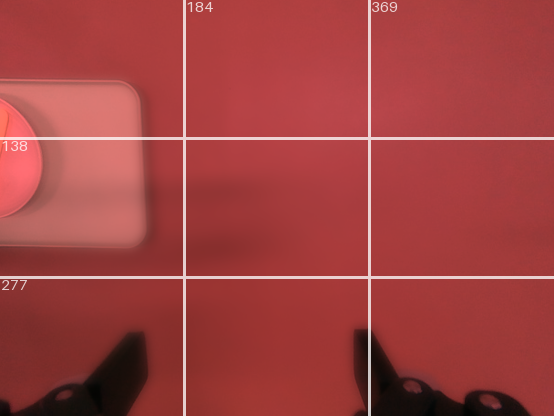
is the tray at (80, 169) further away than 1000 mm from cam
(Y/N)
N
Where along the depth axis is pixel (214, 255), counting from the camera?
588 mm
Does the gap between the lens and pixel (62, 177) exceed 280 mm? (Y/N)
Y
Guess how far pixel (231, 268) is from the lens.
592 mm
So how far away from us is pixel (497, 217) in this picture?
570 mm
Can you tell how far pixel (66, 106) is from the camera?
544 mm
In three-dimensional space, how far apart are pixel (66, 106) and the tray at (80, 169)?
99 mm
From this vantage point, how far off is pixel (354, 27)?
522 mm
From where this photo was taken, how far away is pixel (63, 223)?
578 mm
